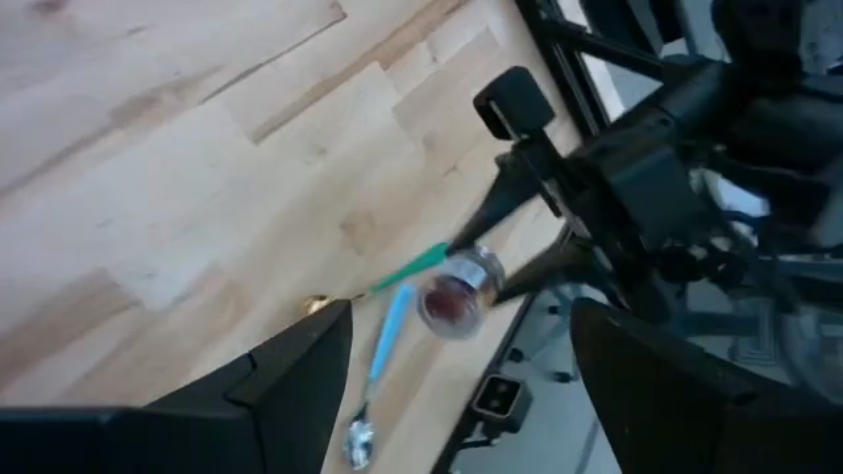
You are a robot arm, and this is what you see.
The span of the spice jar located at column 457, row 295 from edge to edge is 3.7cm.
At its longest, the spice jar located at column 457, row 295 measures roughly 5.9cm.
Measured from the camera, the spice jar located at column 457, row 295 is 24.2cm away.
